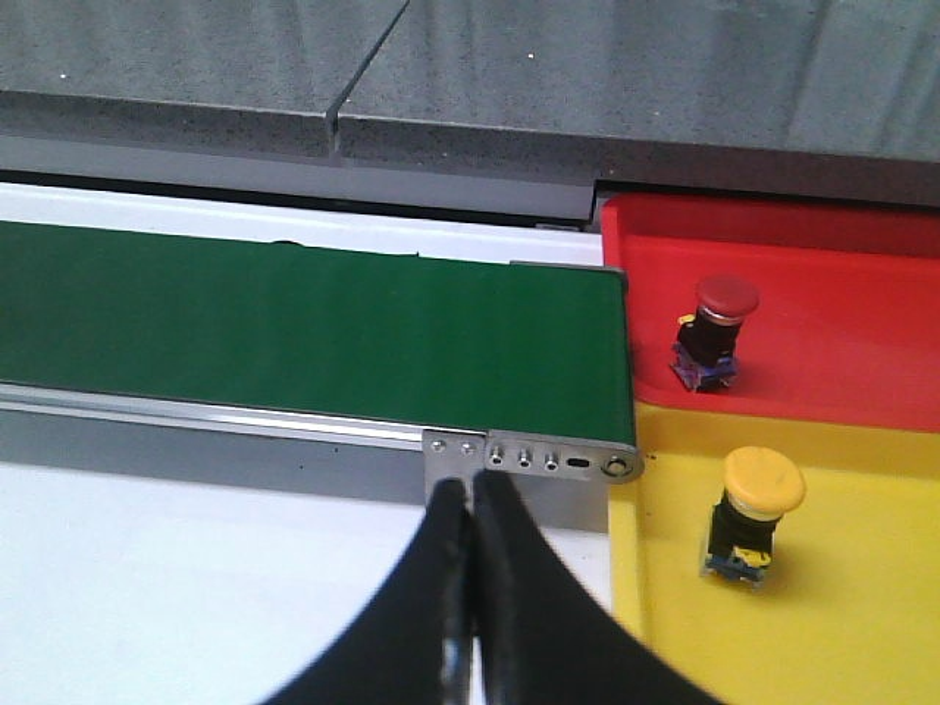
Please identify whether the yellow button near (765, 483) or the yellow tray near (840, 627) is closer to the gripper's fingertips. the yellow button
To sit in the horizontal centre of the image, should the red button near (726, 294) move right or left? left
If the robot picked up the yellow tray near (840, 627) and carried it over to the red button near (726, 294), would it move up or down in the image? up
